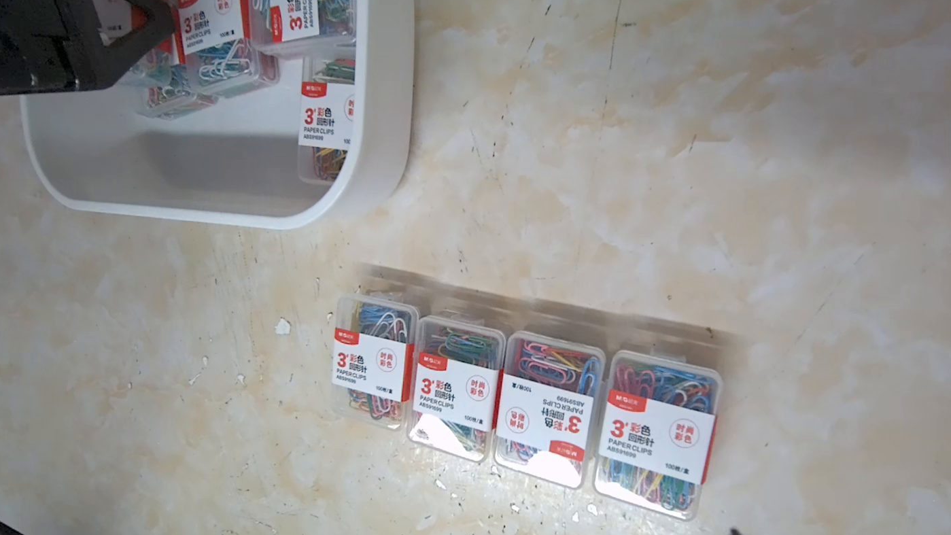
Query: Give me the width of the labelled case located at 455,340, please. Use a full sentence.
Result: The true width of the labelled case located at 455,340 is 4.8 centimetres.
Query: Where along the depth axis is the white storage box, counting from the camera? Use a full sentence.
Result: From the lens, the white storage box is about 31.7 centimetres away.
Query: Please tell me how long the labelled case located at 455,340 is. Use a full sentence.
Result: The true length of the labelled case located at 455,340, not its pixel size, is 7.3 centimetres.
